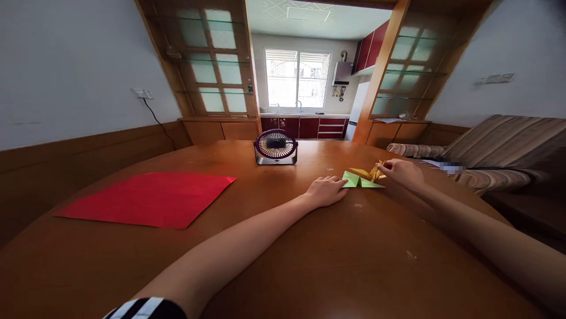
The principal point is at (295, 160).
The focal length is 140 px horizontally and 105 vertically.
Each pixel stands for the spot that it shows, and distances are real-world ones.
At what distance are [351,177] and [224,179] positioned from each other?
39.5cm

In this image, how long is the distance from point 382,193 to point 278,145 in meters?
0.394

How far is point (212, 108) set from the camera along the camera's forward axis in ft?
6.149

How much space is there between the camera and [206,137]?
5.577 ft

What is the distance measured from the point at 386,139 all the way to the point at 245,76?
2054 mm

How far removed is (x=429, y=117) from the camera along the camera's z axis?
6.553 ft

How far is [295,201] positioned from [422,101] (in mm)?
2732

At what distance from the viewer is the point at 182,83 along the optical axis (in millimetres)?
1600

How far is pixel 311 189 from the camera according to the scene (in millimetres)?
350

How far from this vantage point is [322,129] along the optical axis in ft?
11.347

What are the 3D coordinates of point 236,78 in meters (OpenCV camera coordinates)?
(-0.688, -1.263, 1.642)

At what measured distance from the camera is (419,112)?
2071 mm

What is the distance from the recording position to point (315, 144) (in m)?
3.928

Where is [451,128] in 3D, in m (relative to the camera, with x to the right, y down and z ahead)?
(1.721, -0.462, 1.557)

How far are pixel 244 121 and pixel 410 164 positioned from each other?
1830 millimetres

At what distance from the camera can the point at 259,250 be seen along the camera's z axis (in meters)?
0.211

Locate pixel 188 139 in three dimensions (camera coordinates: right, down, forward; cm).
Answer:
(-136.0, -35.4, 178.9)
